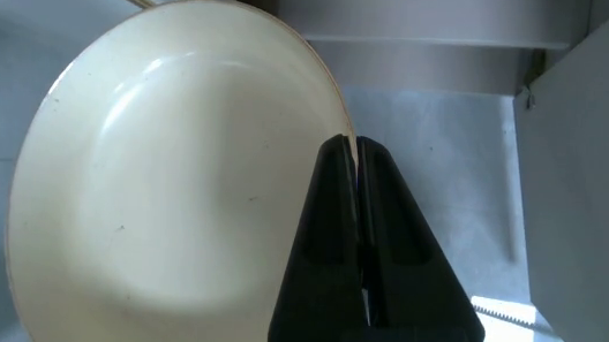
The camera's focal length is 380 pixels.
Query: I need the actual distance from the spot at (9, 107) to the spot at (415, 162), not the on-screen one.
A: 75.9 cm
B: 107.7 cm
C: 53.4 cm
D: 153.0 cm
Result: A
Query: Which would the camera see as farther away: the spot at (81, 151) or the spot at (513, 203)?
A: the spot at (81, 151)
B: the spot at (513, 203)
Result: B
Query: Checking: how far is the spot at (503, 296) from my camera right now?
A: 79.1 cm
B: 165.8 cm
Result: A
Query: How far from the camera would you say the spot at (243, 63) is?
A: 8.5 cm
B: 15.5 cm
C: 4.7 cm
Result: B
